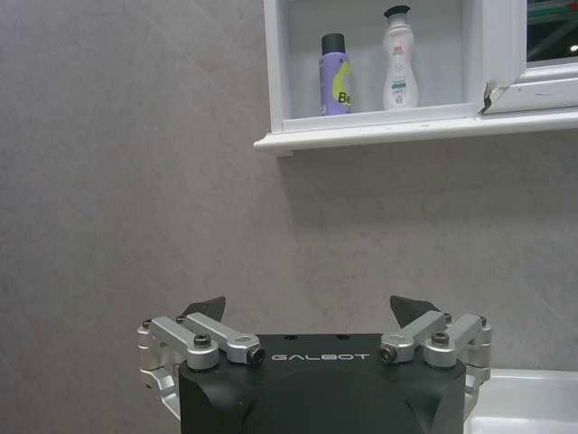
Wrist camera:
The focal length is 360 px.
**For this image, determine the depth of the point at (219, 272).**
about 627 millimeters

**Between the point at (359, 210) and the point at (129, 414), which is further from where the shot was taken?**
the point at (129, 414)

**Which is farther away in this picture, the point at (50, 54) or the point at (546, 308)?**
the point at (50, 54)

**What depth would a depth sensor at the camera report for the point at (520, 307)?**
about 536 millimeters

